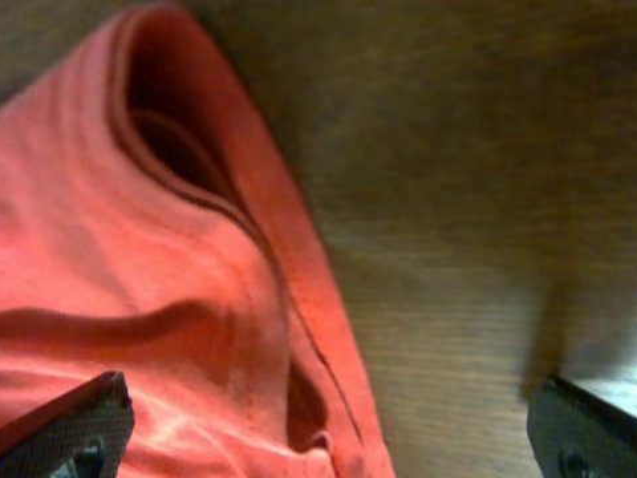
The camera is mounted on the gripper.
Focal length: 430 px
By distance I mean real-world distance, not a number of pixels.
distance from pixel x=382, y=113 to pixel x=453, y=63 is roughly 16 mm
In camera coordinates, pixel x=607, y=425 has a depth of 69 mm.
In this image, the depth of pixel x=51, y=258 is roughly 127 mm.
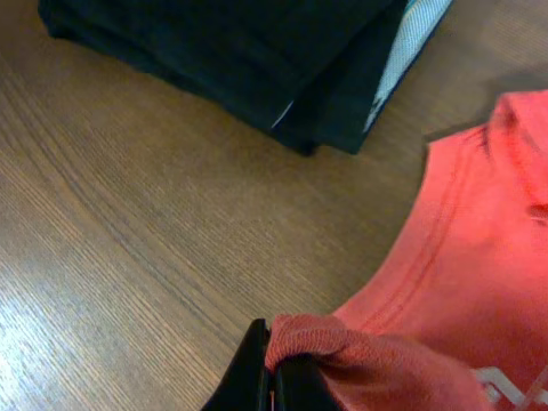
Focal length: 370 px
distance from pixel x=500, y=284 to pixel x=512, y=34 is roughly 186 mm
In camera coordinates, pixel x=298, y=117 has a depth of 228 mm.
In this image, the depth of pixel x=475, y=33 is roughly 271 mm.
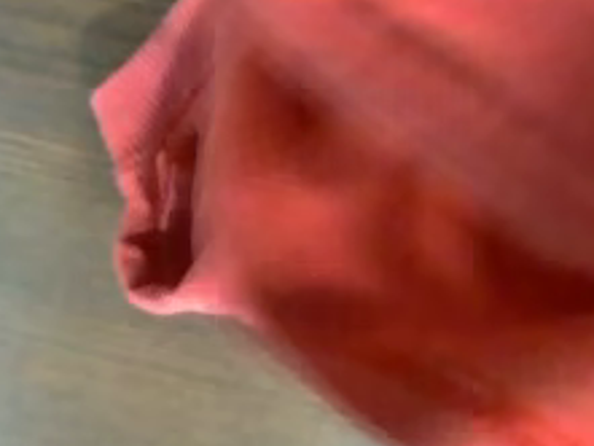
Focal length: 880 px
distance from pixel x=90, y=318 to pixel x=14, y=278 is roughly 22 mm
In camera coordinates, pixel x=235, y=323 has a depth of 228 mm.
In this image, the depth of pixel x=14, y=278 is roughly 225 mm.
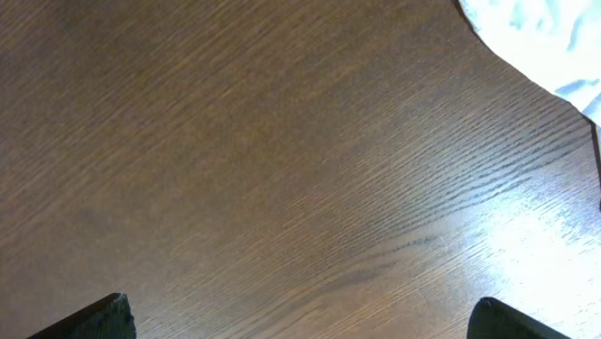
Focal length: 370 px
distance from pixel x=130, y=225 to pixel x=369, y=28 is roughly 214 mm
In camera coordinates, pixel x=176, y=260 has a depth of 269 mm.
In this image, the depth of pixel x=136, y=222 is roughly 262 mm.
